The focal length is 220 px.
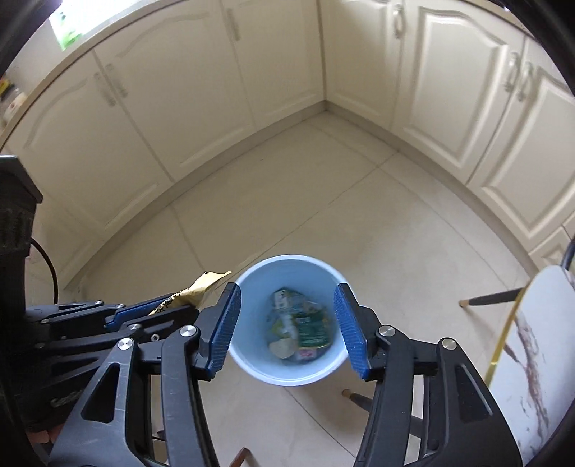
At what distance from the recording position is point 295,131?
1.069 meters

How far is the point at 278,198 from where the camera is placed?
2.844 feet

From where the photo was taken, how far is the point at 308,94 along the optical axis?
100.4 cm

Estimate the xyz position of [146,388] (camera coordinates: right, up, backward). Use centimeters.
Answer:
(-5.7, -6.5, -6.2)

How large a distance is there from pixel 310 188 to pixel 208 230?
0.433 m

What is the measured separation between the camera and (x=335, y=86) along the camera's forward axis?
936 millimetres

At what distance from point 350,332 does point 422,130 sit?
0.933 m

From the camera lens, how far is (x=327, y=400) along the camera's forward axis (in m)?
0.488

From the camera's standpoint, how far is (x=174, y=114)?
669 millimetres

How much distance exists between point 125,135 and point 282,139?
0.730 meters

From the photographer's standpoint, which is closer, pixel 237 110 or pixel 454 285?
pixel 454 285

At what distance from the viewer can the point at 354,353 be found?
8.4cm

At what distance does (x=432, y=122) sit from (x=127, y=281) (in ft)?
4.494

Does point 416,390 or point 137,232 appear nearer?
point 416,390

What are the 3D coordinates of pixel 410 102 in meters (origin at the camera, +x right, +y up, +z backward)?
(0.495, 0.503, -0.660)

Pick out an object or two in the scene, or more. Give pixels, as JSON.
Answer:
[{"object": "bin", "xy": [248, 355]}, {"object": "trash", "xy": [302, 323]}, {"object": "chair leg", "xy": [488, 298]}]

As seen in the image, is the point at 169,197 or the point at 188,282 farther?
the point at 169,197

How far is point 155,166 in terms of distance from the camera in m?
0.762
